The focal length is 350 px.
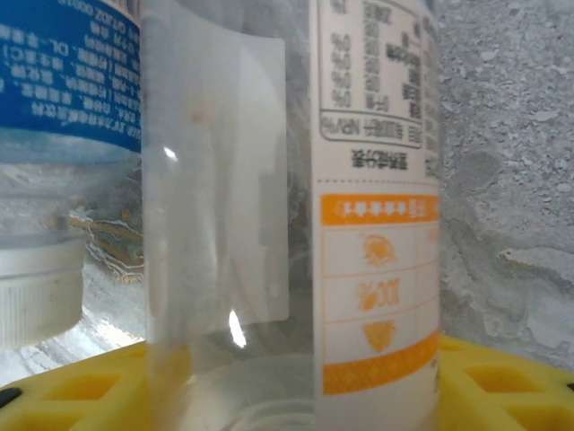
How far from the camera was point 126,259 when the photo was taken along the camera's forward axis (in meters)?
0.110

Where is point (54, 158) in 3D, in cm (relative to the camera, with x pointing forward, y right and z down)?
(6.5, -4.4, -1.1)

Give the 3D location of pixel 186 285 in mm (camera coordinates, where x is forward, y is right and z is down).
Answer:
(61, -18, 12)

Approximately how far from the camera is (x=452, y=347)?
0.257ft

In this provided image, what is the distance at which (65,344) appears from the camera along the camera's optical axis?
11.2 cm

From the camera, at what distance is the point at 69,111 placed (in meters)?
0.060

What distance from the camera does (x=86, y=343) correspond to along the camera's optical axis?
11.1 cm

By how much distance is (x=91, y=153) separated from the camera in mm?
68

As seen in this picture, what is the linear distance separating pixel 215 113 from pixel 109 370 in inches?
2.19

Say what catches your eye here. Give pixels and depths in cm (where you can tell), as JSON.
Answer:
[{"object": "white cap", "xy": [36, 287]}, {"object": "blue-labelled bottle", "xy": [63, 81], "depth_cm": 5.9}]

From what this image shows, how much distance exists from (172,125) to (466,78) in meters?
0.083

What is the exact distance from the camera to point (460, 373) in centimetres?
6.7

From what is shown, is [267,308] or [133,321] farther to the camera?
[133,321]

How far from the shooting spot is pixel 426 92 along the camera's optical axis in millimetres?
61

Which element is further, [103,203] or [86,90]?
[103,203]

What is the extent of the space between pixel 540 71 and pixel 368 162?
0.078 meters

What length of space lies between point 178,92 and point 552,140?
0.323ft
